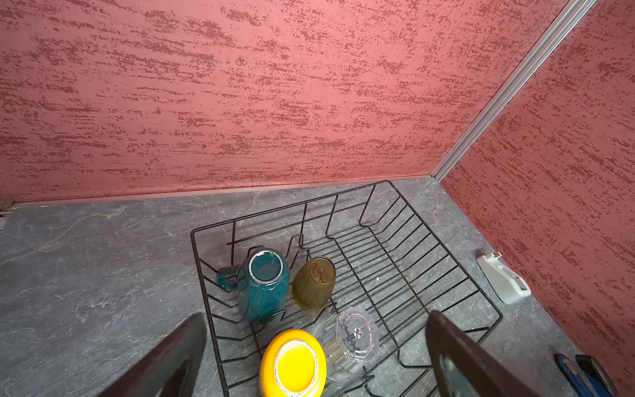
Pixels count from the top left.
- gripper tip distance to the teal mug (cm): 22.0
